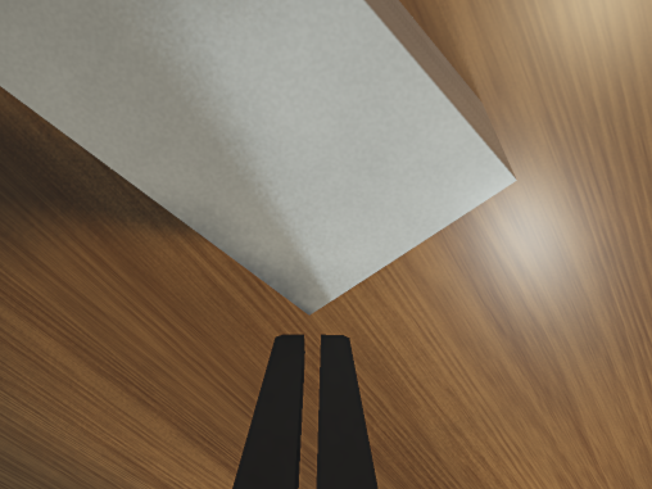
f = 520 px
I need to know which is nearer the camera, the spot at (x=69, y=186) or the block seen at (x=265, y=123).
the block seen at (x=265, y=123)

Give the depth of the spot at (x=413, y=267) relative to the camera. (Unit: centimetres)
16.2 centimetres

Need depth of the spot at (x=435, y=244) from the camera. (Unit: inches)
6.2 inches

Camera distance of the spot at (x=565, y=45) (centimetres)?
11.9 centimetres

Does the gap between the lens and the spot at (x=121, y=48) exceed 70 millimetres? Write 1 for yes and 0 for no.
1

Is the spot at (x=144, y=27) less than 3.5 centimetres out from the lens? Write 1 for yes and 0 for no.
0

